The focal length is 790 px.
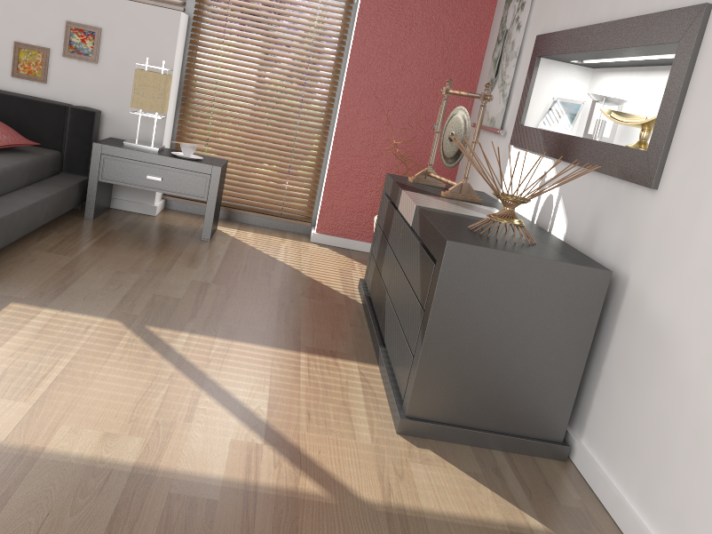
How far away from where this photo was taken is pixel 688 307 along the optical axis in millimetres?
1993

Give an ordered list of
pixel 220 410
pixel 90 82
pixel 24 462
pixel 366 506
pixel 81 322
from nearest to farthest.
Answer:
1. pixel 24 462
2. pixel 366 506
3. pixel 220 410
4. pixel 81 322
5. pixel 90 82

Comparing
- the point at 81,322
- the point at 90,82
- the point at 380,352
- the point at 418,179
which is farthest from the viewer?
the point at 90,82

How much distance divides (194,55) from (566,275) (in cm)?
329

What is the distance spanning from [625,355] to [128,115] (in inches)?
133

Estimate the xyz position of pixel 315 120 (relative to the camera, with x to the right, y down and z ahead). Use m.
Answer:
(-0.26, -0.92, 5.00)

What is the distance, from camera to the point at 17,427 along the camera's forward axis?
193 centimetres

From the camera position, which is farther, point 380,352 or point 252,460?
point 380,352

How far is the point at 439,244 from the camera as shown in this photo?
2.36 meters

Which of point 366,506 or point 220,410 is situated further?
point 220,410

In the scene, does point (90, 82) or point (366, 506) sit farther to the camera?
point (90, 82)

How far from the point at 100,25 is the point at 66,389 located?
297 cm

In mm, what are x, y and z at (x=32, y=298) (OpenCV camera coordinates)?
(-1200, 115, 2887)

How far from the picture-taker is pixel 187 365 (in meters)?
2.56

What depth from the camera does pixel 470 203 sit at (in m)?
3.35

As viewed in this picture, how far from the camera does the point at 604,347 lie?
242 cm

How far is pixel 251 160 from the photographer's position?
5.02m

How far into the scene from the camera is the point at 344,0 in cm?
485

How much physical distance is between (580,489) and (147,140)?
3.37 meters

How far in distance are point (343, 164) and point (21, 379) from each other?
9.80ft

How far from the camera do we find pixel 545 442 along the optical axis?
95.3 inches

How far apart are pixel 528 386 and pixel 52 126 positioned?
326cm

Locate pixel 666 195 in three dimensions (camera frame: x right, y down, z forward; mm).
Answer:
(863, -197, 2221)
